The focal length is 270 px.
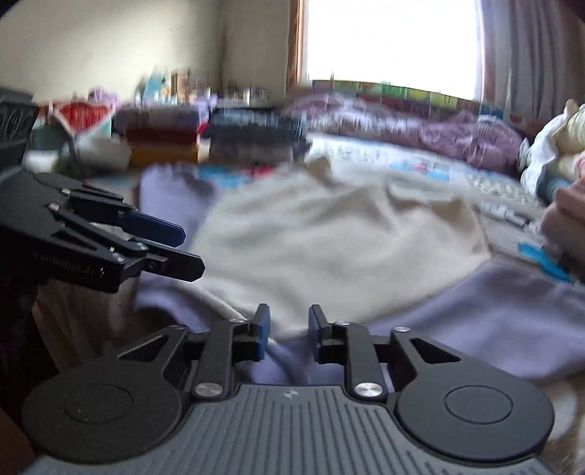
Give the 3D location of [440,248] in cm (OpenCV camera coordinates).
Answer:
(16.4, 0.2, 26.5)

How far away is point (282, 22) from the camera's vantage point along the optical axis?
1.655 m

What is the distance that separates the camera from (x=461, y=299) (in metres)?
0.191

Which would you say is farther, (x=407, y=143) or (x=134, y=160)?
(x=407, y=143)

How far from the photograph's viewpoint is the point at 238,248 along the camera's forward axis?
0.247 m

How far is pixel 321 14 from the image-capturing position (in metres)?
1.545

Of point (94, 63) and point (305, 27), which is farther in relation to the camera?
point (305, 27)

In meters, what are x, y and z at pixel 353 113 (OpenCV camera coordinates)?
(0.394, -0.818, 1.500)

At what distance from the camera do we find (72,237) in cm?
10.0

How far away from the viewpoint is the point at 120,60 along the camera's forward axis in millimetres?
1298

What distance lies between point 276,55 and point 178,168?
1.910 m

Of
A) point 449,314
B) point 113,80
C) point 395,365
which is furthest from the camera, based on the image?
point 113,80

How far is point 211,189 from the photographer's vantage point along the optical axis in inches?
14.56

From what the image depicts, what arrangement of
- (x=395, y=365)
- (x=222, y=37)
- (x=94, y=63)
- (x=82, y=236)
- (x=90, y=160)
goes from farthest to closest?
(x=222, y=37)
(x=94, y=63)
(x=90, y=160)
(x=82, y=236)
(x=395, y=365)

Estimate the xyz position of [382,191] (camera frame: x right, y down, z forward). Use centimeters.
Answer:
(13.9, -8.3, 38.6)

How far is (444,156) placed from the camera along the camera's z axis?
1.199 m

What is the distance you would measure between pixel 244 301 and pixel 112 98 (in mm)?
1509

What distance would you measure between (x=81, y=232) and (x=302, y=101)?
1.872 metres

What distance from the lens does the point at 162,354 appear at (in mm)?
68

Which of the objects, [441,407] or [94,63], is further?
[94,63]

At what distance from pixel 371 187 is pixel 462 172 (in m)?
0.730

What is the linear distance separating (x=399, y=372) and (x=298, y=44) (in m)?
2.282

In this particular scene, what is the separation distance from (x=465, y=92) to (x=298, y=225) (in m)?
1.856
